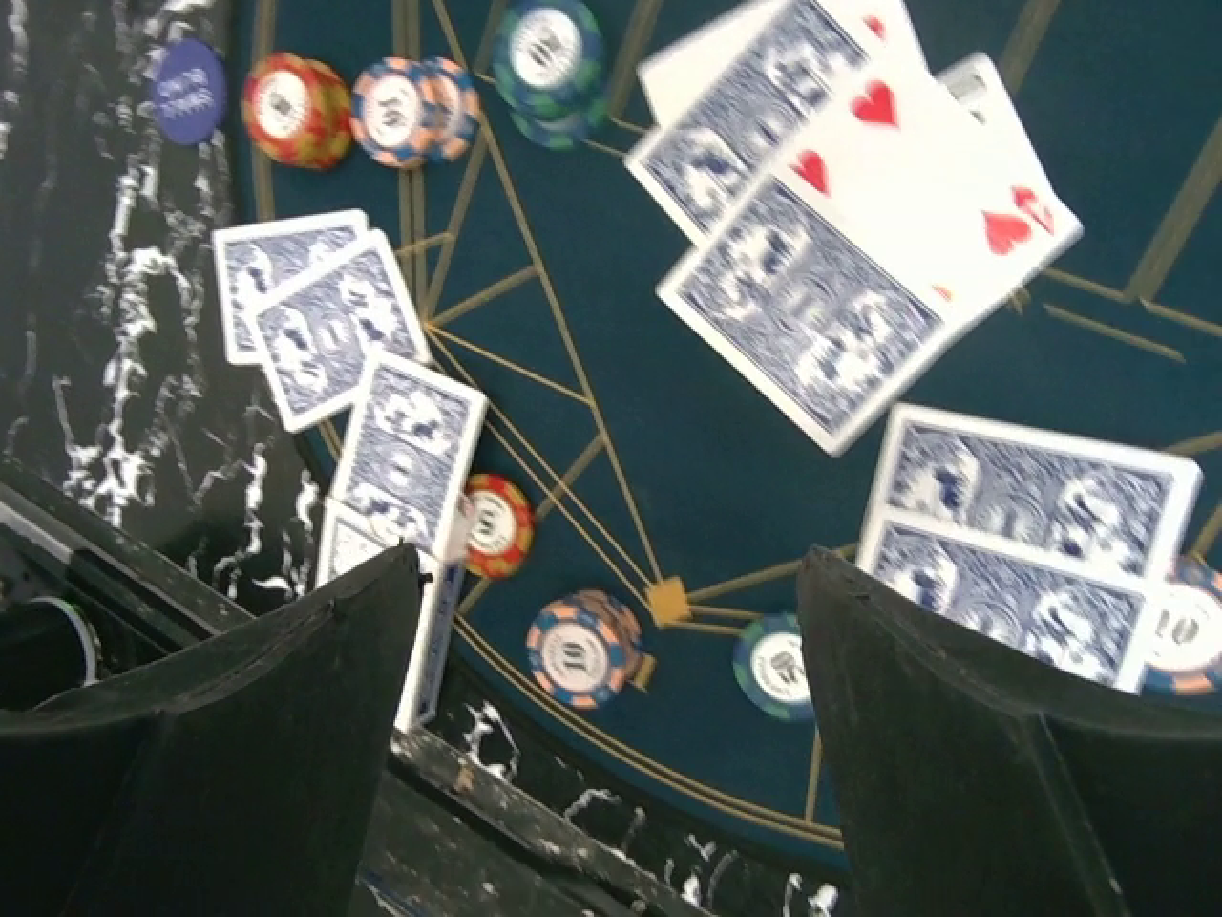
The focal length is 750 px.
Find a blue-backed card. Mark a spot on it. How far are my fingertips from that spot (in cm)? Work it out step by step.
Where the fingertips would meet: pixel (604, 565), depth ≈ 14.9 cm
Blue-backed card: pixel (1104, 505), depth ≈ 23.0 cm
Ahead = object depth - fingertip depth = 23.0 - 14.9 = 8.1 cm
Right of the fingertips ≈ 15.4 cm
Down from the fingertips ≈ -0.8 cm
Distance = sqrt(ahead^2 + right^2 + down^2) = sqrt(8.1^2 + 15.4^2 + (-0.8)^2) = 17.4 cm
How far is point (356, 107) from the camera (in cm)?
30.6
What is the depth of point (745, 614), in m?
0.287
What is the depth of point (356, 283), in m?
0.332
